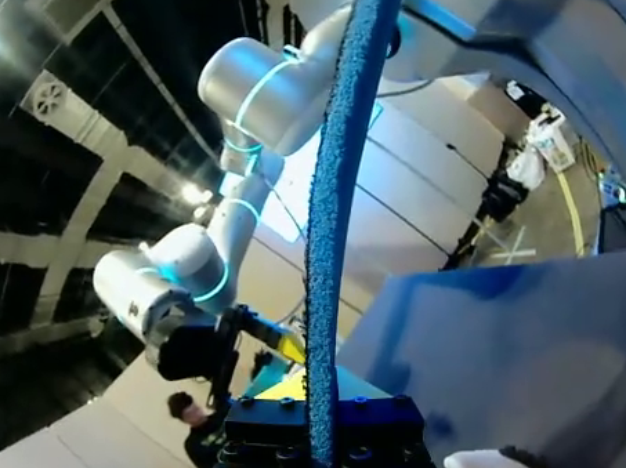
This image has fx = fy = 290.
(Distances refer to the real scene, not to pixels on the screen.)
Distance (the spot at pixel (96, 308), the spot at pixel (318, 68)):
5.92 m
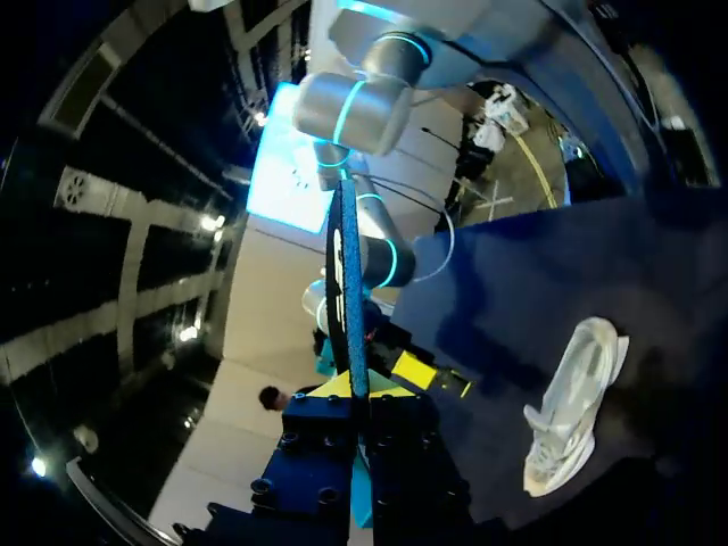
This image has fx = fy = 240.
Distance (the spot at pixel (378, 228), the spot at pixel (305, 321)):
2.13 m
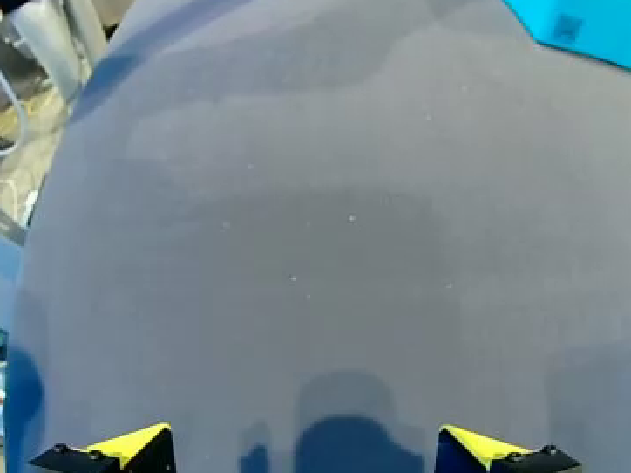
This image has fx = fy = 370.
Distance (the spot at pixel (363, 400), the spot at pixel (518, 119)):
0.32 m
